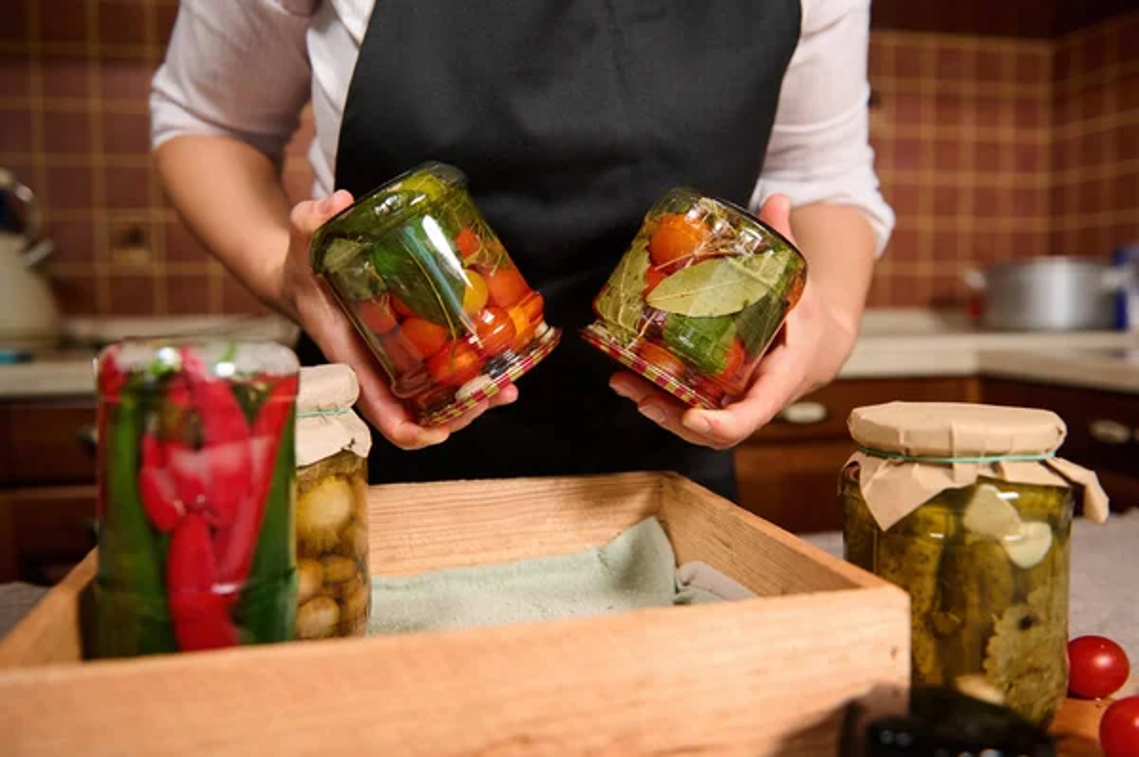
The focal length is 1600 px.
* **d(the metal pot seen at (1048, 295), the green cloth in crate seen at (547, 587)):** 154.7 cm
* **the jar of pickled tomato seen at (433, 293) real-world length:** 12.3 cm
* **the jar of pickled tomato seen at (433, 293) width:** 8.7 cm
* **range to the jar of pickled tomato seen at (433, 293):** 82.5 cm
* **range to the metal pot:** 225.5 cm
